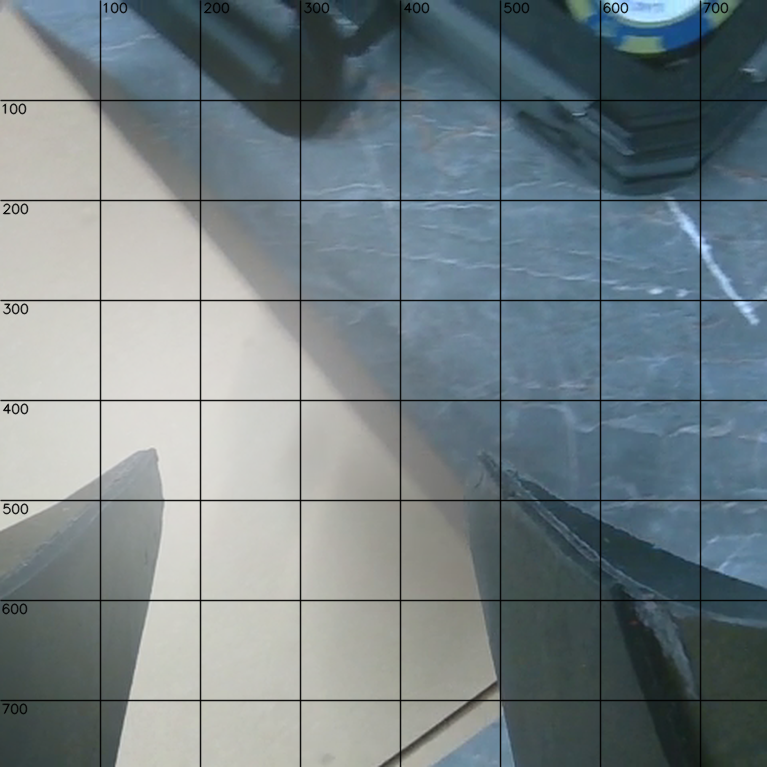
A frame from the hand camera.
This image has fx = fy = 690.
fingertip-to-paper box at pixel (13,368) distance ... 12 cm
